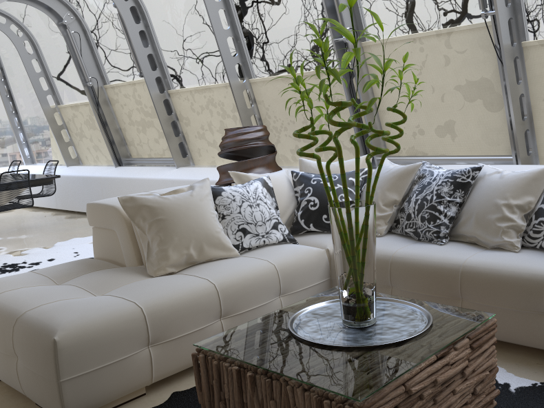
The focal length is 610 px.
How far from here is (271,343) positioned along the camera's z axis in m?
2.48

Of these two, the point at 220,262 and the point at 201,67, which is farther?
the point at 201,67

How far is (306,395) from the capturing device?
2.10m

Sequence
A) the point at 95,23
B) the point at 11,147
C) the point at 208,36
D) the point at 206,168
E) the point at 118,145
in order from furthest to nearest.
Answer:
the point at 11,147
the point at 118,145
the point at 95,23
the point at 206,168
the point at 208,36

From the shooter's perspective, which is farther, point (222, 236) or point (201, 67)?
point (201, 67)

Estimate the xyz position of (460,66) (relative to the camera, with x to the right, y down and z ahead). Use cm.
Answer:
(156, -114, 501)

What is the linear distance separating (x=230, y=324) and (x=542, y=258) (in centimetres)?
170

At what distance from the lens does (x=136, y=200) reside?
369 cm

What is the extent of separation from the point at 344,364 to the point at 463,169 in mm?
1951

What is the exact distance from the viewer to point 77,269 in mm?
3815

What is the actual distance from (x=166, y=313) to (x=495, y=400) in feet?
5.23

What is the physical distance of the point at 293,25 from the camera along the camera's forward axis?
6.10 meters

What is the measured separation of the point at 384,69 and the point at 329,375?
1.16 m

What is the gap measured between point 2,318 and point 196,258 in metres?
1.08

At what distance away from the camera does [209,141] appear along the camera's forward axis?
25.5 ft

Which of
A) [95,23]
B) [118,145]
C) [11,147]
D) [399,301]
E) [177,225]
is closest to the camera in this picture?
[399,301]

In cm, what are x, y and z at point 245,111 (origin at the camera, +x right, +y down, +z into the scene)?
(-29, -102, 682)

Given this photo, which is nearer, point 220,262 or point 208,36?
point 220,262

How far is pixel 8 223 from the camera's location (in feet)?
30.8

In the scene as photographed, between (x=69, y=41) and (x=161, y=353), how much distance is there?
6.69 meters

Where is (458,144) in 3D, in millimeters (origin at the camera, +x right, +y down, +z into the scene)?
(1654, -527, 5350)

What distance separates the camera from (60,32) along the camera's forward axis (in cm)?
911

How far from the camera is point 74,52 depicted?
863 cm
